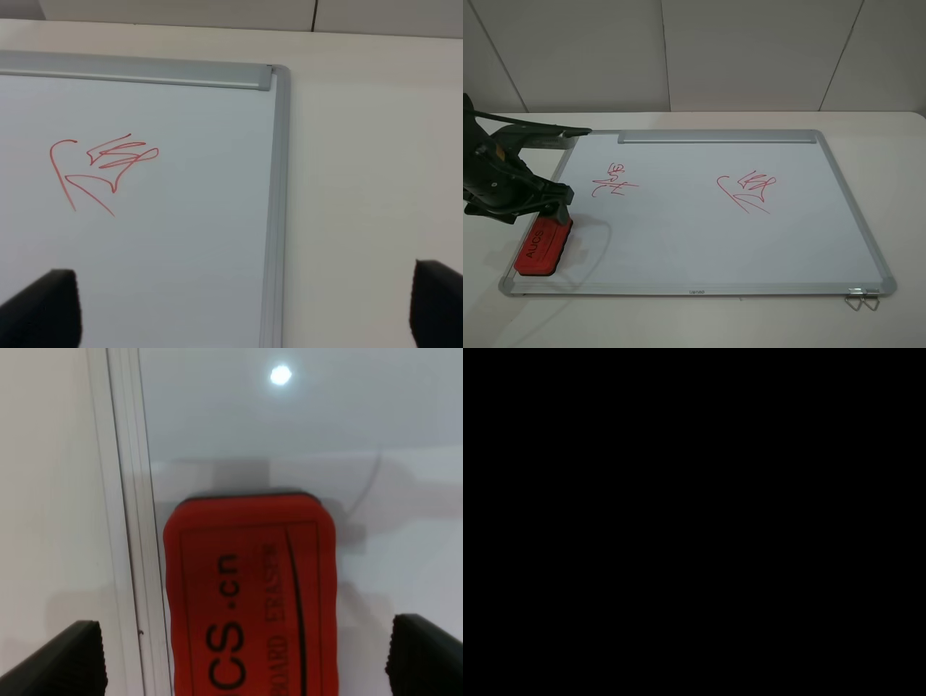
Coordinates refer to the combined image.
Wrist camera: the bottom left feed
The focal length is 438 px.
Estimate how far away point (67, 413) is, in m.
0.15
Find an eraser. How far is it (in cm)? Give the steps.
Location: (249, 586)
Edge pixels: (168, 596), (337, 593)
Apparent size = √((337 - 168)² + (596 - 593)²) = 169 px
Physical size ≈ 5.6 cm
Distance = focal length × physical size / apparent size = 438 × 5.6 / 169 = 14.5 cm
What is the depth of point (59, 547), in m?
0.16
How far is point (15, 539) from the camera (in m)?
0.16
